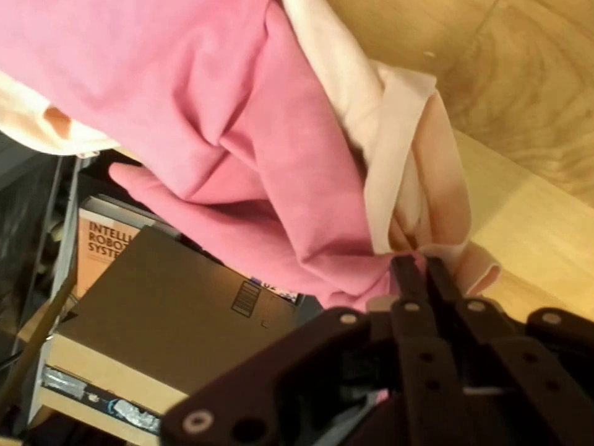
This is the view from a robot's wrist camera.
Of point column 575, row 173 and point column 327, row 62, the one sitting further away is point column 575, row 173.
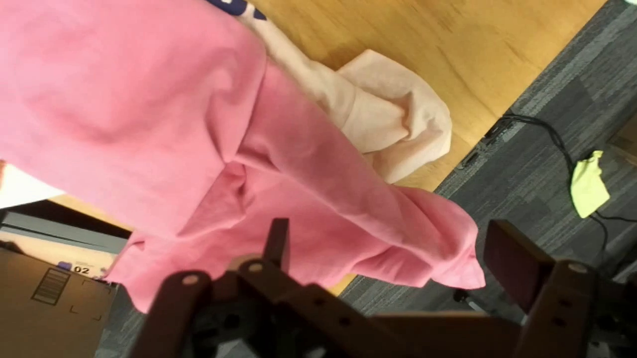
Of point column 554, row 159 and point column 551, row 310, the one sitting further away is point column 554, row 159.
